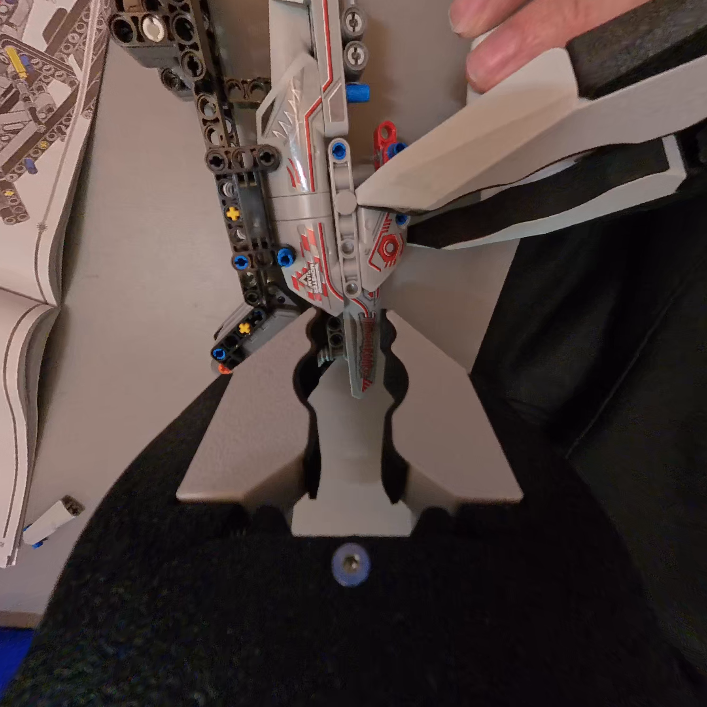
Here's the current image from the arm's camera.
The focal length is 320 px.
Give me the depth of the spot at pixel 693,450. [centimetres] 16.0 cm
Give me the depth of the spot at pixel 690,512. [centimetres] 16.2 cm
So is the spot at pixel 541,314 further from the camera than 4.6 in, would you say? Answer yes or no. Yes
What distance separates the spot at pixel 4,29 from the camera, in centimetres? 12.9 cm
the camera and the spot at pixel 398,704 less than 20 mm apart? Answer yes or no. No
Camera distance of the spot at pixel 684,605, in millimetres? 165 mm
